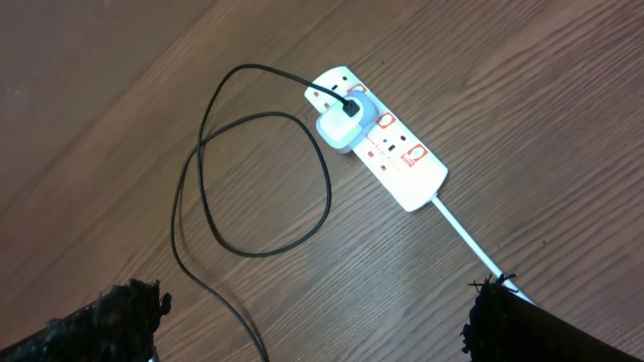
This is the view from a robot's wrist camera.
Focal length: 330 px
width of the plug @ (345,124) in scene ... 6.6 cm.
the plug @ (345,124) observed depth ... 36.4 cm.
